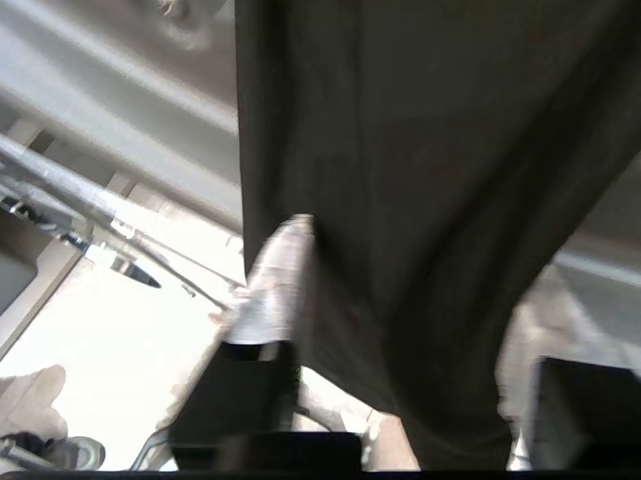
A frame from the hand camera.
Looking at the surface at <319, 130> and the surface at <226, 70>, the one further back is the surface at <226, 70>.
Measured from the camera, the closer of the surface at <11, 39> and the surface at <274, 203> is the surface at <274, 203>.
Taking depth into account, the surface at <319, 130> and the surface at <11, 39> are 11.7 centimeters apart.
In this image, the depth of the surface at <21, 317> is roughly 160.1 centimeters.
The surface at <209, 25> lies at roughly 11.9 centimeters from the camera.
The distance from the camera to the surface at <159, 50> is 13.3 centimeters.
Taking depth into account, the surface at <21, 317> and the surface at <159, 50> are 179.3 centimeters apart.
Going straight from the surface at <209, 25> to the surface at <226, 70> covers 1.3 centimeters.
